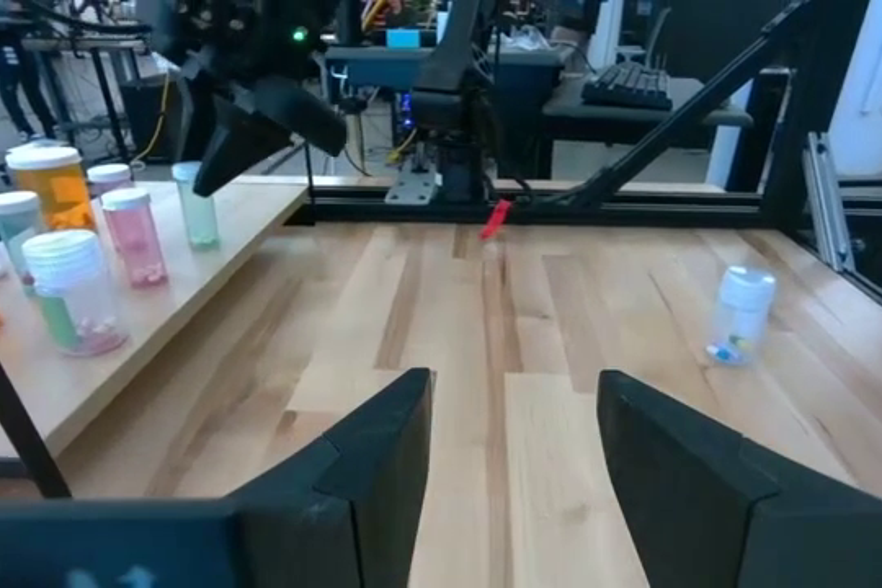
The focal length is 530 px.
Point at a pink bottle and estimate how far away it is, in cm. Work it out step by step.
Pixel: (124, 203)
Edges: (123, 188), (144, 287)
Span in the image = √((144 - 123)² + (287 - 188)²) = 101 px
Real span ≈ 6.6 cm
Distance from the camera = focal length × real span / span in the image = 530 × 6.6 / 101 = 34.6 cm
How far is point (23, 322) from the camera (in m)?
0.313
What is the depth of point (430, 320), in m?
0.411
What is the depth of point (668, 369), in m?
0.357
